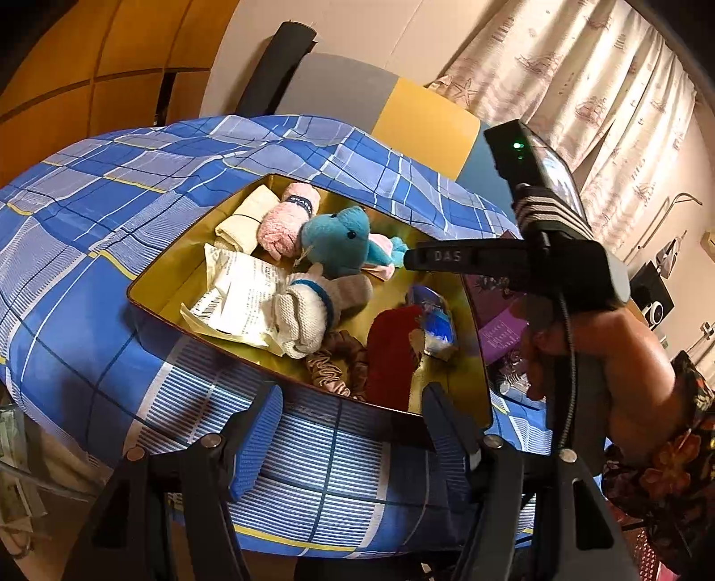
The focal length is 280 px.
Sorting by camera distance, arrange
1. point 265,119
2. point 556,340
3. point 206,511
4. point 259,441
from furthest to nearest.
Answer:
point 265,119 → point 556,340 → point 259,441 → point 206,511

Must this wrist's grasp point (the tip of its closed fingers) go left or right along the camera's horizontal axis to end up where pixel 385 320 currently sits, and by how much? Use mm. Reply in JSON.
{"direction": "right", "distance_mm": 28}

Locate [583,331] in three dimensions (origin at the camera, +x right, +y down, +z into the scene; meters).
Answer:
(0.107, 0.009, 0.093)

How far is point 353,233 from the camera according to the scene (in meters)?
0.261

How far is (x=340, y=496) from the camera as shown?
0.512 ft

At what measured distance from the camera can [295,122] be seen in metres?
0.683

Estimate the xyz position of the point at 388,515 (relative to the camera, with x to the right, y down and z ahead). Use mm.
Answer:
(27, 147, 157)

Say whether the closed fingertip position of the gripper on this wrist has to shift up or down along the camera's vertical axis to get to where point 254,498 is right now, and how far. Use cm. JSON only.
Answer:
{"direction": "down", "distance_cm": 8.2}

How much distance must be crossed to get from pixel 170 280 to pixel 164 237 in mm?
95

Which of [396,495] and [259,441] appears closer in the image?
[259,441]

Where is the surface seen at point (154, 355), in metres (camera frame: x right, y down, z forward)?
(-0.147, 0.032, 0.165)

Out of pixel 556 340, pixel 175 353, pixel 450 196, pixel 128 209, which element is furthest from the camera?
pixel 450 196

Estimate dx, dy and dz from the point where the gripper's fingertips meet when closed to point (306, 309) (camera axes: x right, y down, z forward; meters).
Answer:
(-0.030, -0.036, 0.053)

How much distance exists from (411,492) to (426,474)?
0.021 metres

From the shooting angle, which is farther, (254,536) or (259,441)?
(254,536)

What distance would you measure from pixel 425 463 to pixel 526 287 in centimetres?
15.6

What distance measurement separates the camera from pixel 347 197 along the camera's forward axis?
349 mm

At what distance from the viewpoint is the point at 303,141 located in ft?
1.957

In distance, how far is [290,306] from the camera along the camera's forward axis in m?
0.184

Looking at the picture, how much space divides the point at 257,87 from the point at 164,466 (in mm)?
1267

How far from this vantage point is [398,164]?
69.7cm

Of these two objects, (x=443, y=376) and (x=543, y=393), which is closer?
(x=543, y=393)

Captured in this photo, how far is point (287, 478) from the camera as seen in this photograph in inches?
5.96

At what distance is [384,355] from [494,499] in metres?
0.155

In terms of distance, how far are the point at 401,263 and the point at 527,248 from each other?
0.245 meters

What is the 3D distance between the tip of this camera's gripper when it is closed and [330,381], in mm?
65

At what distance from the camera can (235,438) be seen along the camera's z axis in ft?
0.251
